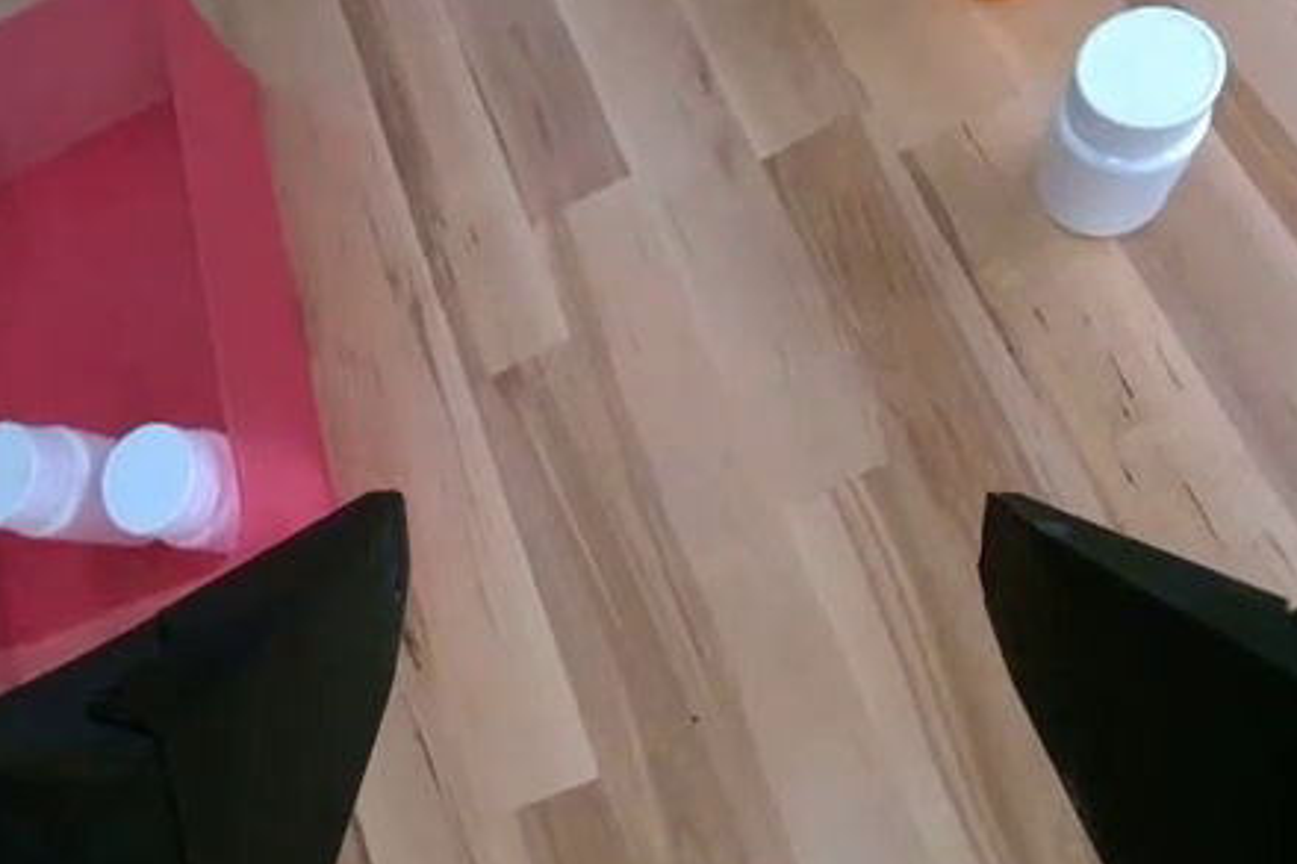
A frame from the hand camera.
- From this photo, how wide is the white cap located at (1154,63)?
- 3.5 cm
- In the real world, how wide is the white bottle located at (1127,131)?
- 3.8 cm
